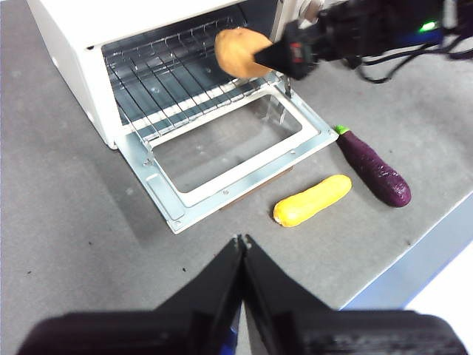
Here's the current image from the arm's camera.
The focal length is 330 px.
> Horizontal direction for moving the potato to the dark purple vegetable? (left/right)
Right
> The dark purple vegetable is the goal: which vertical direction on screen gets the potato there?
Down
